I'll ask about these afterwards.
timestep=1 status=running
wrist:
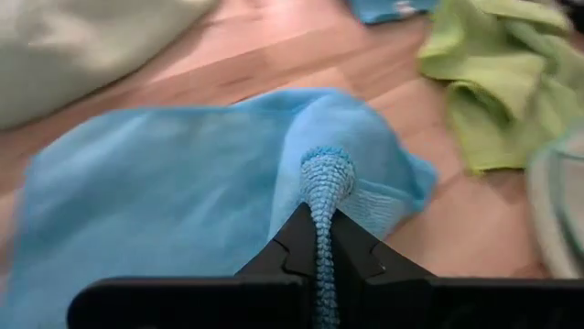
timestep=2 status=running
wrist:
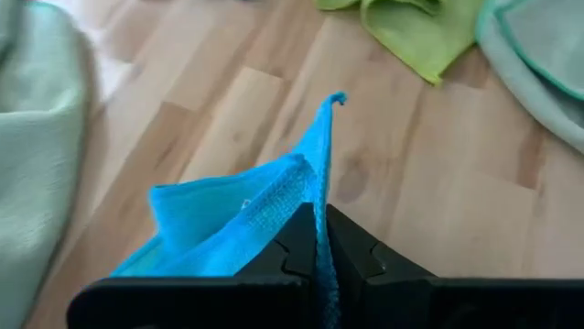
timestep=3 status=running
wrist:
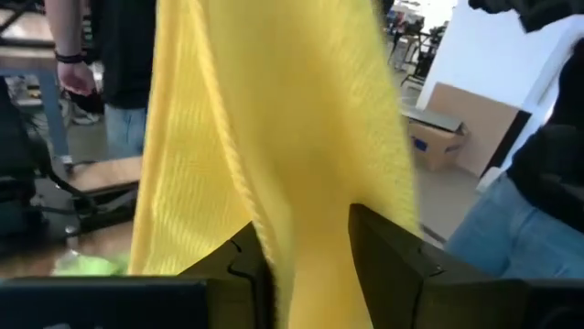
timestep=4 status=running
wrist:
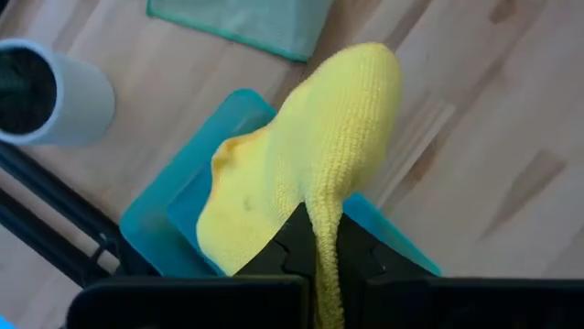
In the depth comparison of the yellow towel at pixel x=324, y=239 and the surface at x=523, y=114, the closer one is the yellow towel at pixel x=324, y=239.
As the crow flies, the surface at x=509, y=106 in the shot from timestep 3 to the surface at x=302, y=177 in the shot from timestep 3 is one hundred nineteen inches.
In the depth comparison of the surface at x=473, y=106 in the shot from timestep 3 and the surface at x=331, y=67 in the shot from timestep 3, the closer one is the surface at x=331, y=67 in the shot from timestep 3.
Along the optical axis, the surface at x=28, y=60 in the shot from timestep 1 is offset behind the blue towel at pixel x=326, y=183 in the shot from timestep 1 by three inches.
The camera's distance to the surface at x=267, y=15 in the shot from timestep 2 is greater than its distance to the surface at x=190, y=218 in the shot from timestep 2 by three inches.
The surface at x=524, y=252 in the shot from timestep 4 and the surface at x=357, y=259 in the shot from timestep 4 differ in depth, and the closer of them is the surface at x=357, y=259 in the shot from timestep 4.
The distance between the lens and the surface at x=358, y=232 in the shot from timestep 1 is three inches.
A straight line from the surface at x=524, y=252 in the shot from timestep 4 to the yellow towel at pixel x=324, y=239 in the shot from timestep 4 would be thirteen inches long.
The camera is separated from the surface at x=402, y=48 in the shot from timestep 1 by eleven inches.
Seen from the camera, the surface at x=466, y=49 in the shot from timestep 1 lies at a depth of eleven inches.
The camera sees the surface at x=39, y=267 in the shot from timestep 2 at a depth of seven inches.
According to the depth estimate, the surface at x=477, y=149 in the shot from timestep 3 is one hundred seven inches from the camera.
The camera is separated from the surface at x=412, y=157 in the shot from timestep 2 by eight inches.
